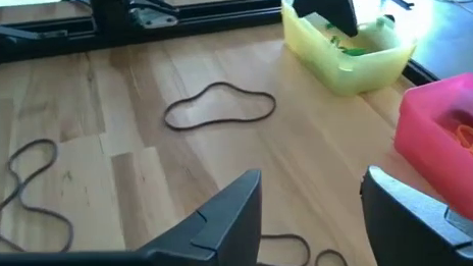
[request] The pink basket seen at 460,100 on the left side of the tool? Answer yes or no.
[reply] no
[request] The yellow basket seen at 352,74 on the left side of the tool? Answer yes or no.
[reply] no
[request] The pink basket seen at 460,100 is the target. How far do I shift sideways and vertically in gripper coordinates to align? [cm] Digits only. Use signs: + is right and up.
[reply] [20.4, -5.8]
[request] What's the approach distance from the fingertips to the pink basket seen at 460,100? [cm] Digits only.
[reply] 29.4
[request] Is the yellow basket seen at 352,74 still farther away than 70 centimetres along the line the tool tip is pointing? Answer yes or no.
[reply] no
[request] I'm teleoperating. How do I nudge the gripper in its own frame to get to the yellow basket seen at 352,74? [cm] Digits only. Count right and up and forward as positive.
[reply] [7.3, -3.1, 31.2]
